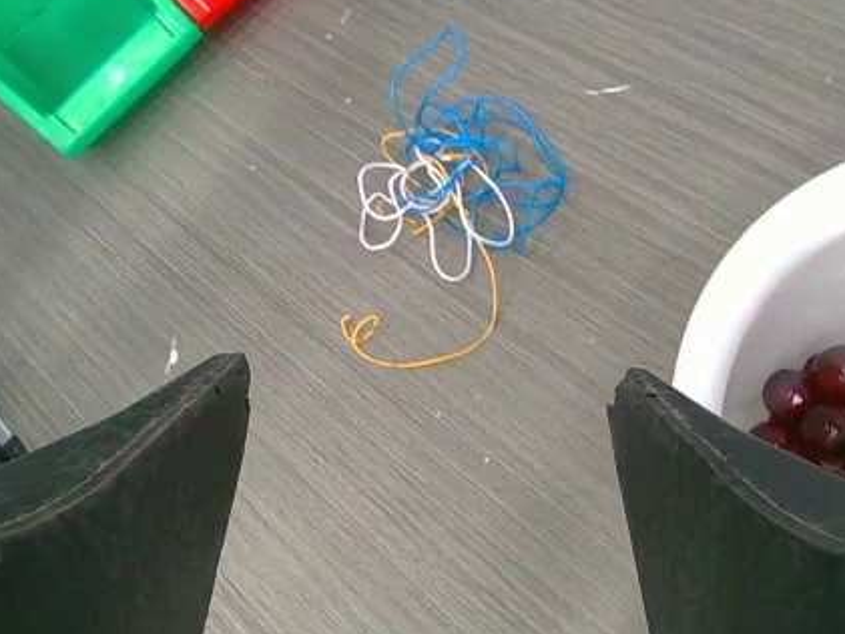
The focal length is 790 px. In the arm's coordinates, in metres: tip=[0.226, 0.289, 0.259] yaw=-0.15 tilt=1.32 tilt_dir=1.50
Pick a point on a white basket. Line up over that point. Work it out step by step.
White basket: at (839, 271)
Where the gripper would land: (590, 538)
Error right in the image ≈ 0.100 m
Error up in the image ≈ 0.065 m
Image right, in the arm's axes = (cos(yaw), sin(yaw)) = (cos(-0.15), sin(-0.15)) = (0.989, -0.149)
Image up, in the arm's axes = (-sin(yaw), cos(yaw)) = (0.149, 0.989)
Move = error right × image right + error up × image up = 0.100 × (0.989, -0.149) + 0.065 × (0.149, 0.989) = (0.109, 0.049) m
New position = tip + move = (0.226, 0.289) + (0.109, 0.049) = (0.335, 0.338) m
Distance to move = √(0.109² + 0.049²) = 0.120 m
Lined up before moving (within 0.02 m)? 0.120 ≥ 0.02, so no
